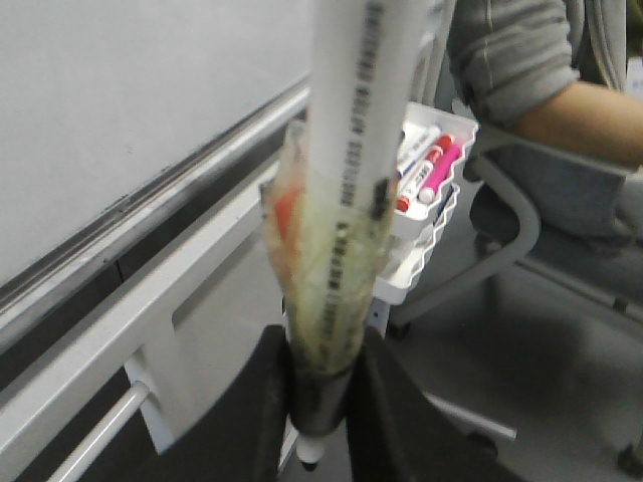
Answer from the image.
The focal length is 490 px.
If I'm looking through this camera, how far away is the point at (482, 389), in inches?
42.5
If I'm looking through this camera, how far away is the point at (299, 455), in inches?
4.8
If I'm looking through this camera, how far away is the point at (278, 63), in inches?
10.4
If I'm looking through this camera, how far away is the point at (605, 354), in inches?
45.9
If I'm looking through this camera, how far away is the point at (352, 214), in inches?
3.0
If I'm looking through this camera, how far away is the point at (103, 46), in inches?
6.3
